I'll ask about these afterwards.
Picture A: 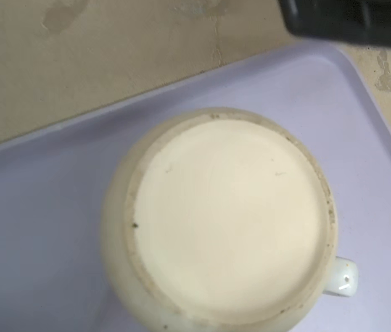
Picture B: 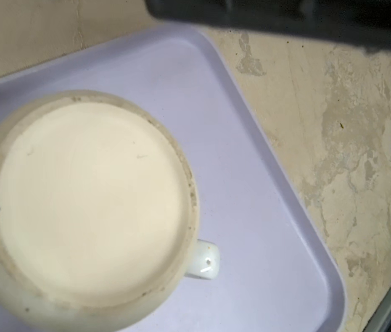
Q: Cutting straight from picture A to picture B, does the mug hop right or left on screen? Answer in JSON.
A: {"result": "left"}
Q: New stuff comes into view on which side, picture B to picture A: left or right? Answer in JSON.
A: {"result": "left"}
